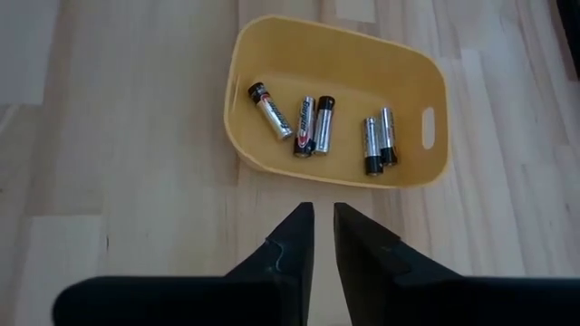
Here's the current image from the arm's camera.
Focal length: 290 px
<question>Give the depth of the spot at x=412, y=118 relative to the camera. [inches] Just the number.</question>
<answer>9.6</answer>
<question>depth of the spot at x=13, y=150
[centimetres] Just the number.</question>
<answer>19.8</answer>
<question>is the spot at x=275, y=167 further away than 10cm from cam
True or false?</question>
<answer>true</answer>
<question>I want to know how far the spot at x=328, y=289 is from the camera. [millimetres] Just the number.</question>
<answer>223</answer>
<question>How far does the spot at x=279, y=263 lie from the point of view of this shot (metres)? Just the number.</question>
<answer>0.062</answer>
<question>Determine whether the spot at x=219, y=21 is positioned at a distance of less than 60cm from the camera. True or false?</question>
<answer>true</answer>
